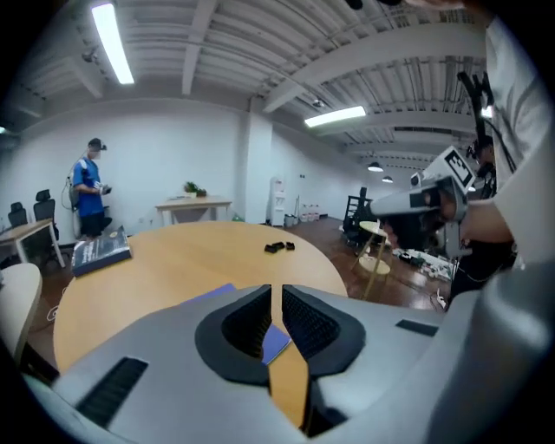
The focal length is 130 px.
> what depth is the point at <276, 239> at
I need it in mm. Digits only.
651
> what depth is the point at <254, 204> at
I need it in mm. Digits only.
2842
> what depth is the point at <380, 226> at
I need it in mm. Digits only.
1179
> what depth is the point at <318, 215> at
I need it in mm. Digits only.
4320
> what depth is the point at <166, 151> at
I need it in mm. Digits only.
1723
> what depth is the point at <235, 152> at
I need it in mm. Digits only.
2474
